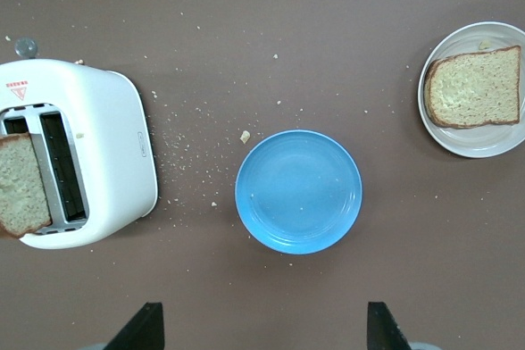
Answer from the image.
| remaining TCP advance to the blue plate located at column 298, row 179 | 394mm |
| forward distance from the gripper tips along the gripper's pointing direction to the toaster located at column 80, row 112 | 233mm |
| lateral correction for the toaster | left |
| the blue plate in-plane end effector correction | right 25mm and up 26mm |
